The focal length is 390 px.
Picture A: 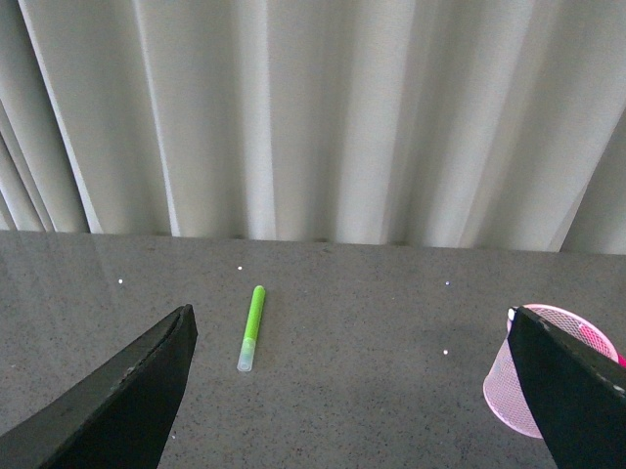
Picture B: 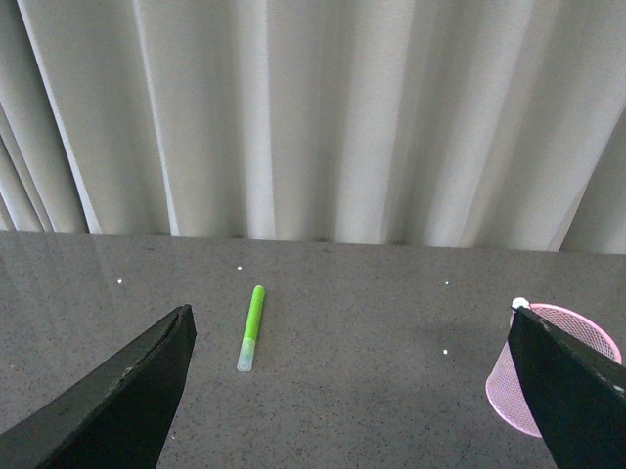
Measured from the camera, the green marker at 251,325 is 46.9 centimeters away.
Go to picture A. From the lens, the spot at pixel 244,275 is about 57.4 centimeters away.
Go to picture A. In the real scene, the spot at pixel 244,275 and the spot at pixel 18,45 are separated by 41.5 centimeters, point to point.
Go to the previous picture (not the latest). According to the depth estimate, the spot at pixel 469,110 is 54.8 centimeters from the camera.
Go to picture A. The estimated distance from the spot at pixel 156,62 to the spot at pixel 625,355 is 69.1 centimeters.
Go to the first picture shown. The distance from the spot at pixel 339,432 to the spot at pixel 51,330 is 36.2 centimeters.
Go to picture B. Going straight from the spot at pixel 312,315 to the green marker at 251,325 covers 8.3 centimeters.
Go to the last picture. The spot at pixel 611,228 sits 67.2 centimeters from the camera.
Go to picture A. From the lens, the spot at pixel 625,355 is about 47.5 centimeters away.
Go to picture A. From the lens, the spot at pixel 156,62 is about 49.5 centimeters away.
